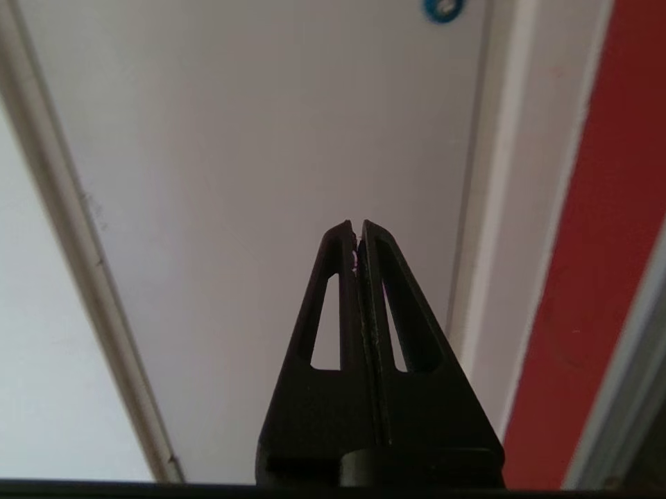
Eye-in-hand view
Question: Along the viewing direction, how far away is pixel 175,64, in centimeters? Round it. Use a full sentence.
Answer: From the viewpoint of this photo, pixel 175,64 is 49 cm away.

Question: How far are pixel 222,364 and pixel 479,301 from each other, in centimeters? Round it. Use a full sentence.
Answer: Pixel 222,364 and pixel 479,301 sit about 41 cm from each other.

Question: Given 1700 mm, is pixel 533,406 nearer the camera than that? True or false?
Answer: true

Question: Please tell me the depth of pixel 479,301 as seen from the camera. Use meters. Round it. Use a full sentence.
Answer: The z-distance from the camera to pixel 479,301 is 0.72 m.

